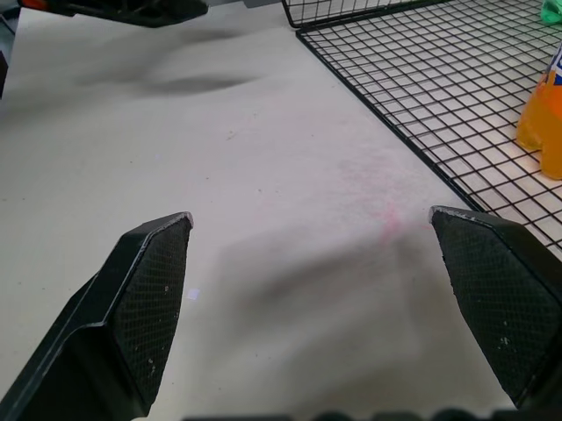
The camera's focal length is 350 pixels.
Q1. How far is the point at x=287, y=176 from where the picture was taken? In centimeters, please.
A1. It's 17.7 cm away.

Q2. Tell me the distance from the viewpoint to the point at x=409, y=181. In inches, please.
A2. It's about 6.7 in away.

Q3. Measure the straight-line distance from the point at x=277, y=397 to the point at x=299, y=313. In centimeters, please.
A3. 2.9 cm

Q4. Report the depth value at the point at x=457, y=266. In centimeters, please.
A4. Roughly 9.0 cm.

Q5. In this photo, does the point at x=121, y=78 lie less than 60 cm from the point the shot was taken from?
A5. Yes

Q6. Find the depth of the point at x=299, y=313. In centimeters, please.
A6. Estimated at 12.8 cm.

